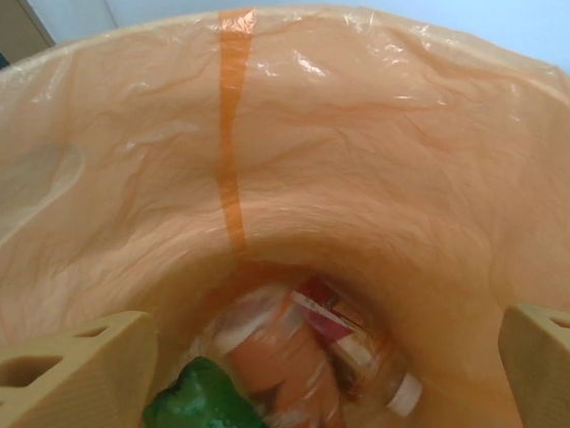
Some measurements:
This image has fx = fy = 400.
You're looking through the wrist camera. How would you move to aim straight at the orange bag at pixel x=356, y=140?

Right by 1.5cm, then up by 0.5cm.

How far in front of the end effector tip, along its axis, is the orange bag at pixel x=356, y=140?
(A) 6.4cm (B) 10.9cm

(B) 10.9cm

